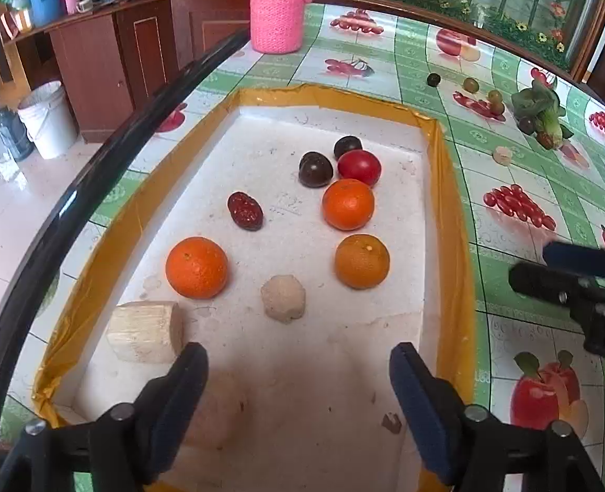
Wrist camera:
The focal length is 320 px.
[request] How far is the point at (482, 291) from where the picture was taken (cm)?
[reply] 20.0
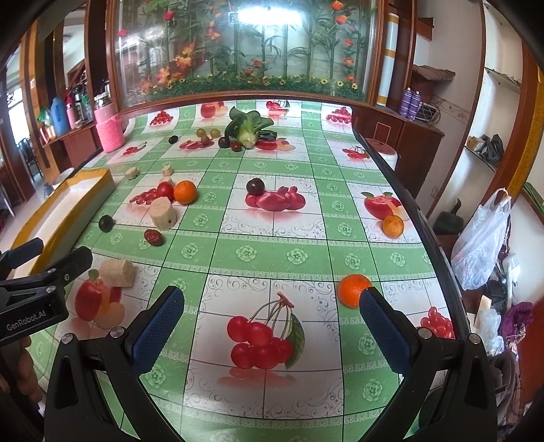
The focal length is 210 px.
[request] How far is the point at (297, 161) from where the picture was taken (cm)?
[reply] 39.3
